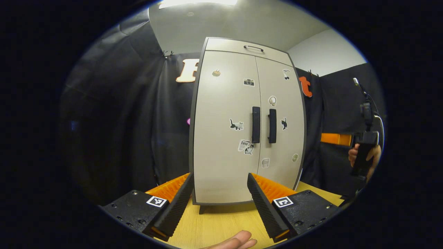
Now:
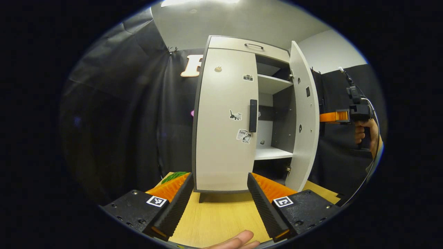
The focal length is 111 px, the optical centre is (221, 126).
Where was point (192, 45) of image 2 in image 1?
[188, 49]
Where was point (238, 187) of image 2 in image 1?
[240, 199]
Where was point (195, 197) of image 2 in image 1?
[195, 209]
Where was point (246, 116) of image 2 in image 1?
[248, 125]
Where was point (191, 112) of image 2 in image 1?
[188, 121]
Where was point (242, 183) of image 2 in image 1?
[244, 195]
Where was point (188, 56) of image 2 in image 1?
[184, 61]
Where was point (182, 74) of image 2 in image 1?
[177, 79]
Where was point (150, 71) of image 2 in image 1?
[144, 75]
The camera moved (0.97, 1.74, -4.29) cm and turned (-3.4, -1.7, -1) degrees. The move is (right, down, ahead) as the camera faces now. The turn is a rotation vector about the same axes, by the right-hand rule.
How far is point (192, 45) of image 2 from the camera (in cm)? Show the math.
Same point in image 1: (188, 49)
Lens distortion: too large to triangulate
Depth ≈ 82.0 cm
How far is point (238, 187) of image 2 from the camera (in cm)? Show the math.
Same point in image 1: (240, 199)
Lens distortion: too large to triangulate
Depth ≈ 45.3 cm
